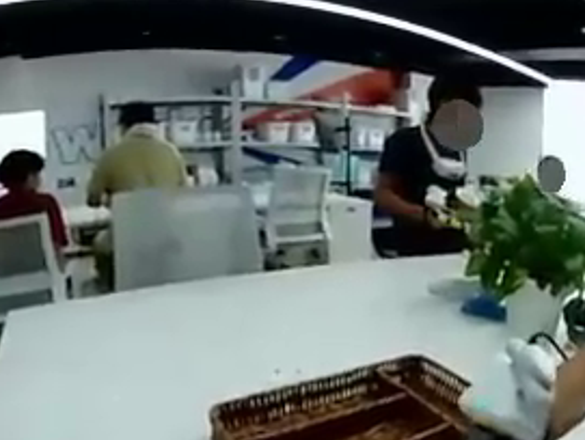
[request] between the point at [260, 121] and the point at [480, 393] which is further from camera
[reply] point at [260, 121]
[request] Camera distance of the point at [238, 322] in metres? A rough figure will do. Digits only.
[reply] 0.9
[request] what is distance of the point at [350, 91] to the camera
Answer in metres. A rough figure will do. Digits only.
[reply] 5.4
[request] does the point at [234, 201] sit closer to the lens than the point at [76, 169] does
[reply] yes
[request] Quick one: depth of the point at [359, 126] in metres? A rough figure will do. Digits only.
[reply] 5.2
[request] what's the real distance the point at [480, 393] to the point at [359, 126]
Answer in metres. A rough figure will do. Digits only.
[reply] 5.1
